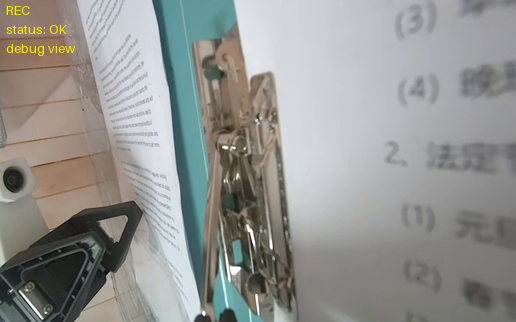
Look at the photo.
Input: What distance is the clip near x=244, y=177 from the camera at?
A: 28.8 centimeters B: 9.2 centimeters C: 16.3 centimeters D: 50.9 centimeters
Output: B
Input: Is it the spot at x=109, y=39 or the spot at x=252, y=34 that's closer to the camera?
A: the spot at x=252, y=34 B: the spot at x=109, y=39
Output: A
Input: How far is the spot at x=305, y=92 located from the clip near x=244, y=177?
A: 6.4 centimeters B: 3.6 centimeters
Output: B
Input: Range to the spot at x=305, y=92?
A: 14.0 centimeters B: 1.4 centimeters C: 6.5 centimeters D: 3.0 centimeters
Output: C
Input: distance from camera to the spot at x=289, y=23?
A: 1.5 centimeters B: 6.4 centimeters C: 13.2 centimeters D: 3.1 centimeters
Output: B
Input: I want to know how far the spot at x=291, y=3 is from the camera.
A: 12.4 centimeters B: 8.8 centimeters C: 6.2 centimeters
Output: C
